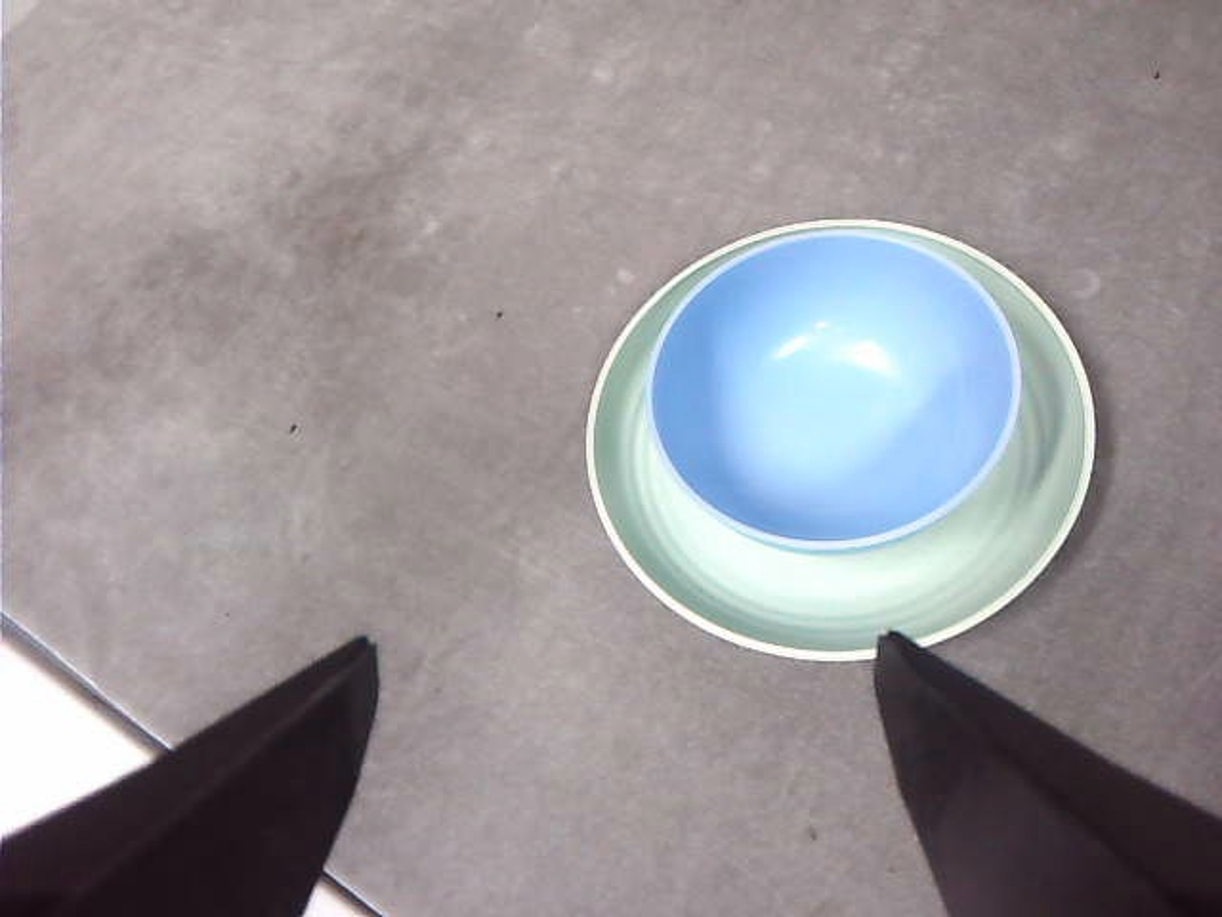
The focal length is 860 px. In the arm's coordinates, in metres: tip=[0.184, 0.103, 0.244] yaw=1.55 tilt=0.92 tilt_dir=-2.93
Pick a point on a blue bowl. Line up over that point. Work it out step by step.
Blue bowl: at (837, 377)
Where the gripper would land: (800, 837)
Error right in the picture ≈ 0.035 m
Error up in the picture ≈ 0.188 m
Picture right, in the arm's axes = (cos(yaw), sin(yaw)) = (cos(1.55), sin(1.55)) = (0.021, 1.000)
Picture up, in the arm's axes = (-sin(yaw), cos(yaw)) = (-1.000, 0.021)
Move = error right × picture right + error up × picture up = 0.035 × (0.021, 1.000) + 0.188 × (-1.000, 0.021) = (-0.187, 0.039) m
Target = tip + move = (0.184, 0.103) + (-0.187, 0.039) = (-0.003, 0.142) m
Length of the move = √((-0.187)² + 0.039²) = 0.191 m
Lined up before the move (within 0.02 m)? 0.191 ≥ 0.02, so no
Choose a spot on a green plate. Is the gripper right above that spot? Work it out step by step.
Green plate: at (930, 583)
Where the gripper would land: (800, 837)
Error right in the picture ≈ 0.059 m
Error up in the picture ≈ 0.088 m
Picture right, in the arm's axes = (cos(yaw), sin(yaw)) = (cos(1.55), sin(1.55)) = (0.021, 1.000)
Picture up, in the arm's axes = (-sin(yaw), cos(yaw)) = (-1.000, 0.021)
Move = error right × picture right + error up × picture up = 0.059 × (0.021, 1.000) + 0.088 × (-1.000, 0.021) = (-0.087, 0.061) m
Target = tip + move = (0.184, 0.103) + (-0.087, 0.061) = (0.097, 0.164) m
Length of the move = √((-0.087)² + 0.061²) = 0.106 m
Lined up (within 0.02 m)? 0.106 ≥ 0.02, so no
